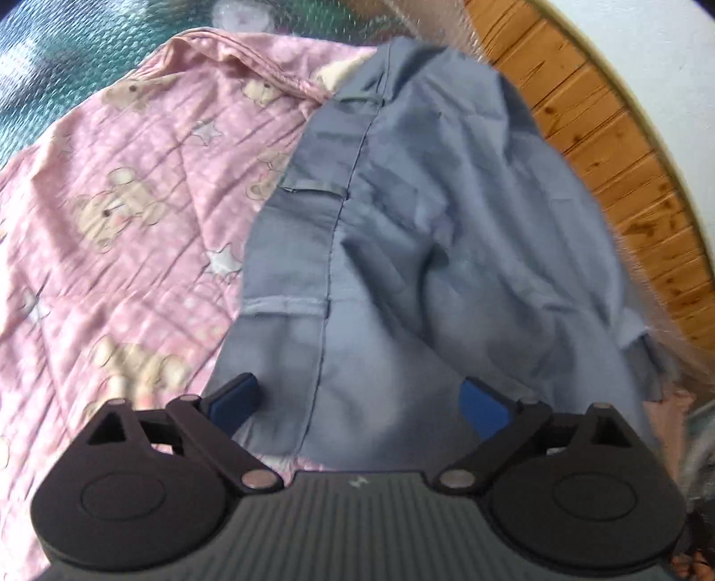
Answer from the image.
33 centimeters: is the spot at (x=113, y=226) farther than that from the camera?
No.
what is distance of the wooden plank wall at (x=626, y=170) to the camera
Use cm. No need to be exact.
It's 39 centimeters away.
For my depth test, please say which of the pink quilt at (x=125, y=188) and the spot at (x=280, y=143) is the farther object.
It's the spot at (x=280, y=143).
Which has more distance from the camera: the spot at (x=144, y=538) or the spot at (x=447, y=490)?
It's the spot at (x=447, y=490).
camera to the spot at (x=485, y=461) distance pls
Use cm. No need to be exact.
The camera is 6 centimeters from the spot at (x=485, y=461).
